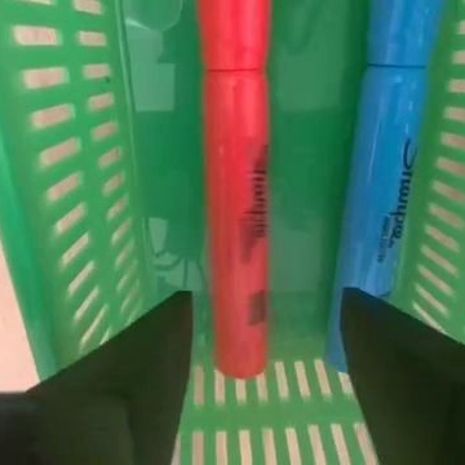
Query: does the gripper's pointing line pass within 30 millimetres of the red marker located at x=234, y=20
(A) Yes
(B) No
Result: B
